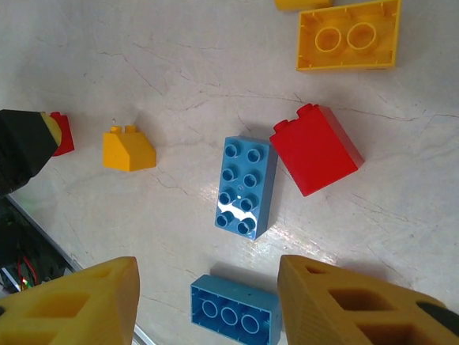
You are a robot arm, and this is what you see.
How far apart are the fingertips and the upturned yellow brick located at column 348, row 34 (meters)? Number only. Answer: 0.138
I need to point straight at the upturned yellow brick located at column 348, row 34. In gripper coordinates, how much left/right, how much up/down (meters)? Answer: 0.073 to the right, 0.059 up
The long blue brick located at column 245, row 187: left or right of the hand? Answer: right
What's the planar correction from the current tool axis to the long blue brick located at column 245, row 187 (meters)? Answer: 0.026 to the right, 0.035 down
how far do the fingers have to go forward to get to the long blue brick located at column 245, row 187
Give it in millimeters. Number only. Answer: 105
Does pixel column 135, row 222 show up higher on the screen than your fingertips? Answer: yes
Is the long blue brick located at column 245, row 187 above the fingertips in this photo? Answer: yes
